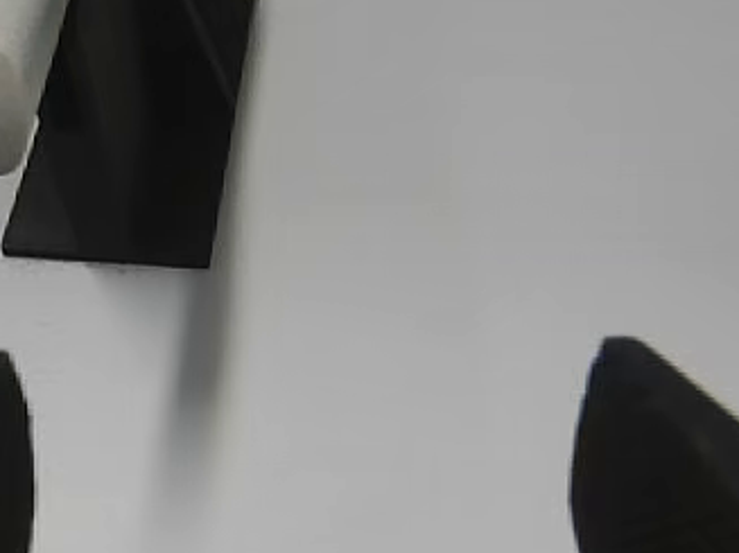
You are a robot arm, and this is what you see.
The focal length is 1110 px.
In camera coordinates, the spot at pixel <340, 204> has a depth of 431 mm.
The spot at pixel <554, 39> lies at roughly 484 mm from the camera.
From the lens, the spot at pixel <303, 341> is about 396 mm away.
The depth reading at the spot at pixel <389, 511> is 363 mm.
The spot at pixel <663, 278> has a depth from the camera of 417 mm.
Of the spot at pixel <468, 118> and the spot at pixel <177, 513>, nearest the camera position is the spot at pixel <177, 513>.
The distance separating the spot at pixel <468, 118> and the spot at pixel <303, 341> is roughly 126 mm.
